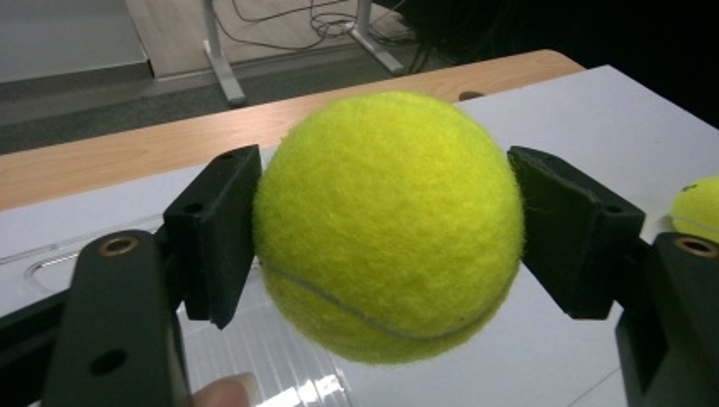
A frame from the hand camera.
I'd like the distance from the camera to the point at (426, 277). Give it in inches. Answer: 2.4 in from the camera.
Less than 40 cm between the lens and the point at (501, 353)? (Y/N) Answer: Y
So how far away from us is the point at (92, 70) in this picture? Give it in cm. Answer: The point at (92, 70) sits about 154.9 cm away.
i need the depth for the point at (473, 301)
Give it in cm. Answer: 6.6 cm.
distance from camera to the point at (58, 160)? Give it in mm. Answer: The point at (58, 160) sits about 352 mm away.
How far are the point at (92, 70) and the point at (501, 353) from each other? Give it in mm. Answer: It comes to 1911 mm.
